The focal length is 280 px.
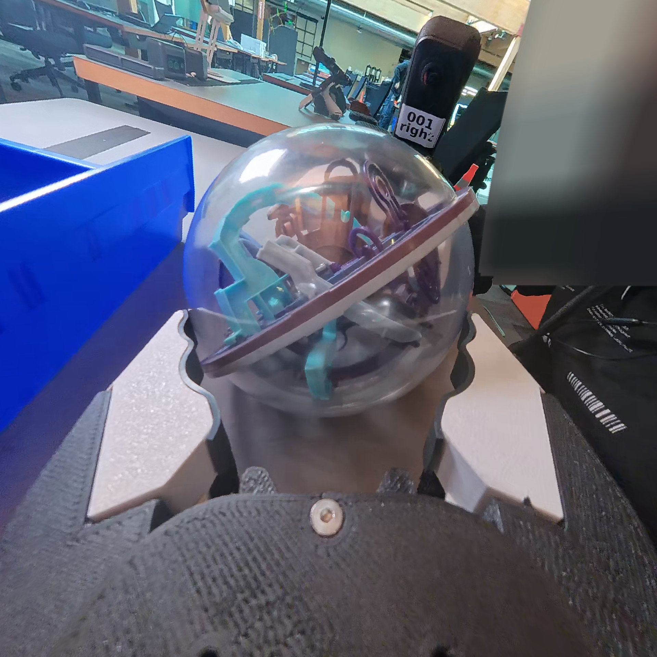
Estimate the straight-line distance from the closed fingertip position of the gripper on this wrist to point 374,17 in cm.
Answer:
745.0

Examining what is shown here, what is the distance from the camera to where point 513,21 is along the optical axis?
476.4 centimetres

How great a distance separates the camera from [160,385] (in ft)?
0.271

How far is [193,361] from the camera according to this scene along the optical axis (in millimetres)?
98

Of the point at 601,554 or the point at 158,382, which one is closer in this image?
the point at 601,554

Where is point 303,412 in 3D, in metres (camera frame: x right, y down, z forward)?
(-0.012, 0.039, 0.128)

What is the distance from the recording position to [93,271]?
0.552 feet

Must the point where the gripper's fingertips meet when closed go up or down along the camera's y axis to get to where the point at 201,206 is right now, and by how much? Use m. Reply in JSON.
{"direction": "up", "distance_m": 0.040}

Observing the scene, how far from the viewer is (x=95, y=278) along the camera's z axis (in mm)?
172

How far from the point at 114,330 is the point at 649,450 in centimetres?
38.8

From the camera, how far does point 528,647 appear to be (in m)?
0.037

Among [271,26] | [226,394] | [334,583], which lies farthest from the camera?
[271,26]

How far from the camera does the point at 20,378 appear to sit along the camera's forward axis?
0.137 meters

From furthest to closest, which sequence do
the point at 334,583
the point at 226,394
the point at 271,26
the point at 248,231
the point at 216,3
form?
1. the point at 271,26
2. the point at 216,3
3. the point at 226,394
4. the point at 248,231
5. the point at 334,583

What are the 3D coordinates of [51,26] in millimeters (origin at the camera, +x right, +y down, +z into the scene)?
(-2482, -2702, 2467)

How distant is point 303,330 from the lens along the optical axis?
9.3 centimetres

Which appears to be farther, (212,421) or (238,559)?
(212,421)

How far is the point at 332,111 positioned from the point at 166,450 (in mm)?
1187

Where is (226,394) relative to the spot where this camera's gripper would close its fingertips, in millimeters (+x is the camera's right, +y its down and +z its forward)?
(-69, 58, 33)

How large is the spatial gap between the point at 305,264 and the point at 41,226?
0.122 meters

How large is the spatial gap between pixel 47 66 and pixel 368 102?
11.102 ft

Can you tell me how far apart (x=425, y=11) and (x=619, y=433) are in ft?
25.175

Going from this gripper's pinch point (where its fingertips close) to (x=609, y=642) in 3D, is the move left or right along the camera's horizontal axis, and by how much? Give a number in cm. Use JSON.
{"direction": "right", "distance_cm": 4.1}

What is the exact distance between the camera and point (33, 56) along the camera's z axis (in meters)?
3.382

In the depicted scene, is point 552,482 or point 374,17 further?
point 374,17

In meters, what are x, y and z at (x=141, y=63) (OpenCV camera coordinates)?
(-0.387, -0.550, 0.571)

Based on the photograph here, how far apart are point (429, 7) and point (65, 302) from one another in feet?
25.530
